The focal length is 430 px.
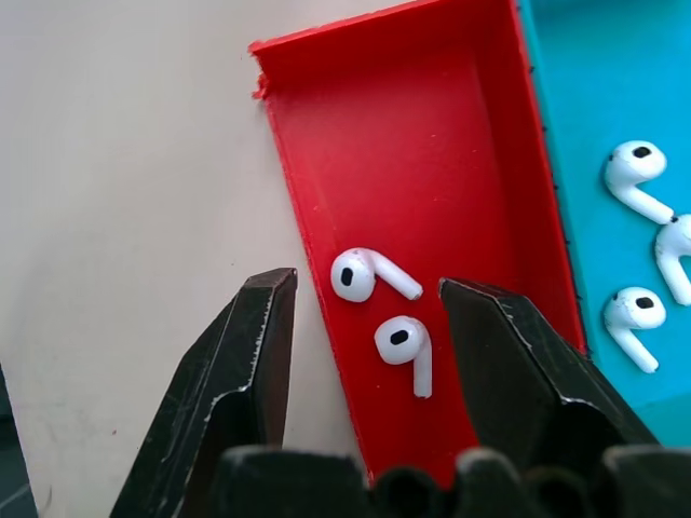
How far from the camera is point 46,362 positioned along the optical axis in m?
0.142

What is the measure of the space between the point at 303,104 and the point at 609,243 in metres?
0.111

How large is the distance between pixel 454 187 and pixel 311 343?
0.070m

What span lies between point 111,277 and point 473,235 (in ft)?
0.397

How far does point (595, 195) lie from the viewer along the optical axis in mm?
139

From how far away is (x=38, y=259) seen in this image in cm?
13.9

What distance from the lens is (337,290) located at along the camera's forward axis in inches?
5.45

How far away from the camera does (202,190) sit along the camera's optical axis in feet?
0.457

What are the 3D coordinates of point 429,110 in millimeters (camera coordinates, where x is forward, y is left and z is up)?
(140, -29, 49)

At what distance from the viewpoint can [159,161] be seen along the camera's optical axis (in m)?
0.139

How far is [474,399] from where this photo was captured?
0.085 meters

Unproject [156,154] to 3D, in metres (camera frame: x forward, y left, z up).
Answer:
(0.139, 0.060, 0.034)

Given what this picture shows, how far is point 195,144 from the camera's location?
0.454 ft

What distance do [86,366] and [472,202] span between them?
14.1 cm

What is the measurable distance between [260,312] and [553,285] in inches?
3.59

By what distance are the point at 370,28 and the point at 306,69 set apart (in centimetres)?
2.5

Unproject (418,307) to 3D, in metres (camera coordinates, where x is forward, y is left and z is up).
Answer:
(0.141, -0.026, -0.016)

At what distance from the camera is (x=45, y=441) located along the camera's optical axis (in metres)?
0.144
